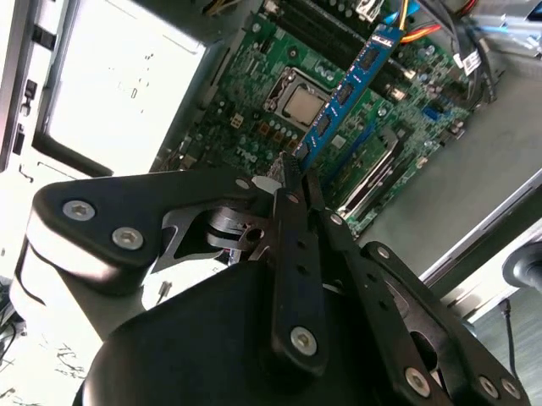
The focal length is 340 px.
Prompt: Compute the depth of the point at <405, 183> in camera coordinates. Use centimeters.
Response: About 40 cm from the camera.

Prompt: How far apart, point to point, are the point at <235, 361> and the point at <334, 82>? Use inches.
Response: roughly 13 in

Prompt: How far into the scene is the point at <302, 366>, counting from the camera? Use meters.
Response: Estimated at 0.06 m.

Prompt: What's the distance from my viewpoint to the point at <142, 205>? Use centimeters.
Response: Roughly 9 cm from the viewpoint.

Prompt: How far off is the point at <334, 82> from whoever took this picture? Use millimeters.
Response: That's 348 mm.

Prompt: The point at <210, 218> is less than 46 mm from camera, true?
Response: No

